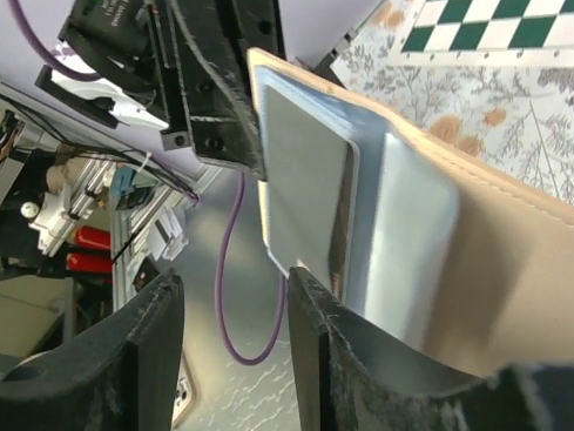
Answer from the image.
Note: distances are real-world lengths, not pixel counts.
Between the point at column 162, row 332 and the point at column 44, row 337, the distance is 345.8 cm.
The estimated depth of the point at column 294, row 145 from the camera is 18.4 cm.
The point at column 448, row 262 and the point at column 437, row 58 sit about 52.0 cm from each other.
